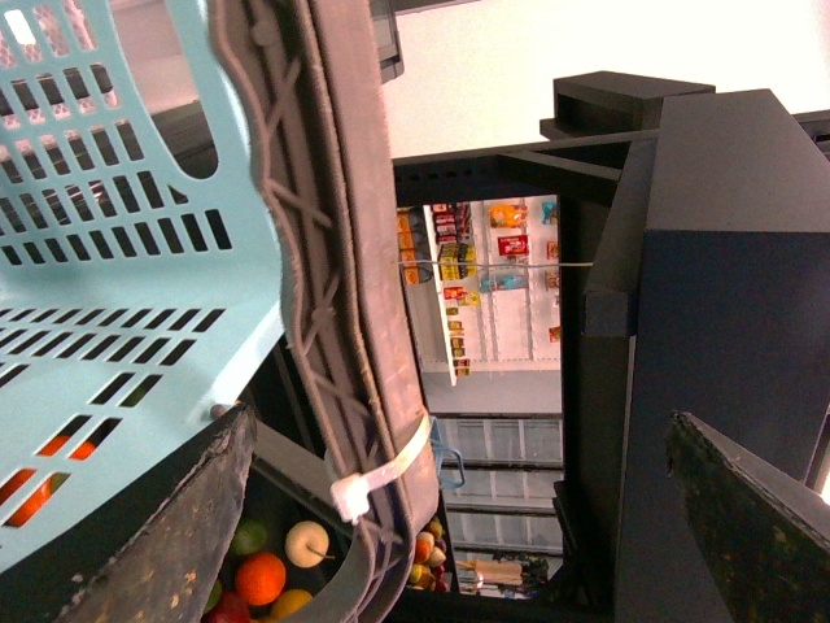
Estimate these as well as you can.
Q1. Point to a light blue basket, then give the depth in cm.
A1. column 118, row 258, 31.5 cm

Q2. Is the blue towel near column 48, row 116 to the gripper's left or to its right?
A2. Blue towel not visible

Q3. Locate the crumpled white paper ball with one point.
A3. No crumpled white paper ball in this image

